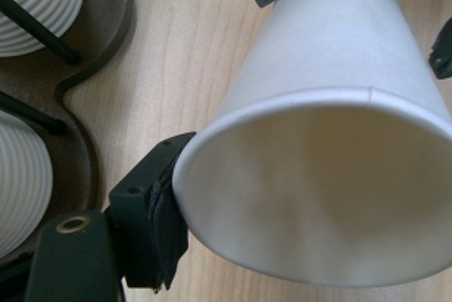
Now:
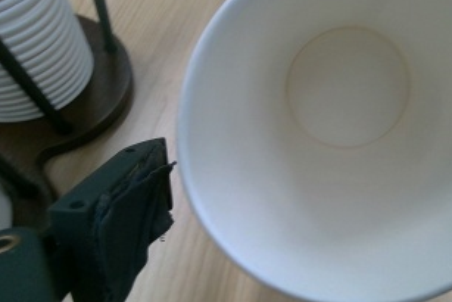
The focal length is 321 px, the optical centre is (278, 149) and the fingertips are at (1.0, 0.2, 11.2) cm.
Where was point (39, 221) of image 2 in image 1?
[74, 155]
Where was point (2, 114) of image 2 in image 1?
[2, 49]
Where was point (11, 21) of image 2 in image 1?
out of view
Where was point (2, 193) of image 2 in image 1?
[32, 134]
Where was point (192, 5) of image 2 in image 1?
out of view
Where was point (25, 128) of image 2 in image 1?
[33, 62]
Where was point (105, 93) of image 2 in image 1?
[104, 11]
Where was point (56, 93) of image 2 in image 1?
[53, 19]
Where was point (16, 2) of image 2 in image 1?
out of view
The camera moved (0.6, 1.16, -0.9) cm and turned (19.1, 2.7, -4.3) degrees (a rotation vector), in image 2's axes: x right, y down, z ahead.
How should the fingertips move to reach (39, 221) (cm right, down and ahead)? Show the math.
Same point in image 1: (74, 155)
Lens distortion: small
Corrected for the turn = (74, 155) rotated by (-19.1, -2.7, 4.3) degrees = (35, 251)
Shift in y = 251 - 221 = 30 px
Pixels from centre = 251 - 149 = 102 px
Depth = (focal length * move down - pixels from centre * move ahead) / shift = (321 * 1.16 - 102 * (-0.9)) / 30 = (372.36 - (-91.8)) / 30 = 464.16 / 30 = 15.5 cm
Right of the camera ~ -11.7 cm
Down from the camera ~ 3.6 cm
From the fingertips = (right, down, depth) - fingertips = (-11.7, 3.6, 15.5) - (1.0, 0.2, 11.2) = (-12.7, 3.4, 4.3) cm
Between the fingers? no
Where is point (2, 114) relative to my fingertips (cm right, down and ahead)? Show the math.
Same point in image 1: (2, 49)
Lens distortion: small
Corrected for the turn = (2, 49) rotated by (-19.1, -2.7, 4.3) degrees = (-4, 137)
Shift in y = 137 - 114 = 23 px
Pixels from centre = 137 - 149 = -12 px
Depth = (focal length * move down - pixels from centre * move ahead) / shift = (321 * 1.16 - (-12) * (-0.9)) / 23 = (372.36 - 10.8) / 23 = 361.56 / 23 = 15.7 cm
Right of the camera ~ -13.7 cm
Down from the camera ~ -1.7 cm
From the fingertips = (right, down, depth) - fingertips = (-13.7, -1.7, 15.7) - (1.0, 0.2, 11.2) = (-14.7, -1.9, 4.5) cm
Between the fingers? no
